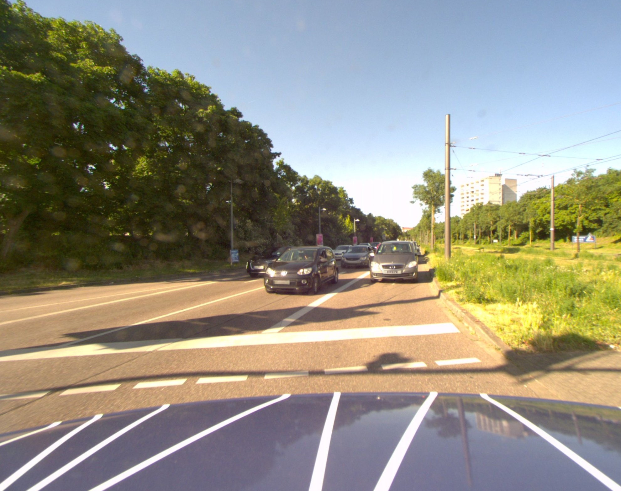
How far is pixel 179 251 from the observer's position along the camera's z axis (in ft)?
65.4

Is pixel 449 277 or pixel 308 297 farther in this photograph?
pixel 449 277

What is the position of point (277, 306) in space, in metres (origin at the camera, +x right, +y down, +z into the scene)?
(-0.84, 1.63, 7.82)

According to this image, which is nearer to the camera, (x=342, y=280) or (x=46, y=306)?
(x=46, y=306)

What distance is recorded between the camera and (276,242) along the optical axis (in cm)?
3258

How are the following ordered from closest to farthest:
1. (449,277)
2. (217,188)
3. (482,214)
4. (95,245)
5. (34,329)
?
(34,329) → (449,277) → (95,245) → (217,188) → (482,214)

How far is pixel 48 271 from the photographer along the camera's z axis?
564 inches

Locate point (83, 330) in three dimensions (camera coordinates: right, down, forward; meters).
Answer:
(-4.53, 1.73, 6.24)

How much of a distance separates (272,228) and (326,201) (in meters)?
11.6

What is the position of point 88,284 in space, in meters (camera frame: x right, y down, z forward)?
(-9.24, 1.66, 13.03)

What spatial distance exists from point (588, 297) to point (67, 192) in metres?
18.7

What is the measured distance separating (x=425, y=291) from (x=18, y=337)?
9.50 metres

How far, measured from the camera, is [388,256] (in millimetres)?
10747

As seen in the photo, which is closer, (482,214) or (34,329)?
(34,329)

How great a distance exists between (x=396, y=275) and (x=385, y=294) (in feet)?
6.14

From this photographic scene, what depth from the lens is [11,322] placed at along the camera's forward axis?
7433 mm

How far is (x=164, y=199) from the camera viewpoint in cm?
1757

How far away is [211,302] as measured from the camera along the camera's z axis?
8636mm

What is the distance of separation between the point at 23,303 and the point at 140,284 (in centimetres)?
423

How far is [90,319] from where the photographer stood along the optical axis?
7239mm

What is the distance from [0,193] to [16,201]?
0.58 metres

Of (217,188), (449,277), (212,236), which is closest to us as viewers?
(449,277)

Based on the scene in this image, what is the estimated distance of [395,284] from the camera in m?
10.4
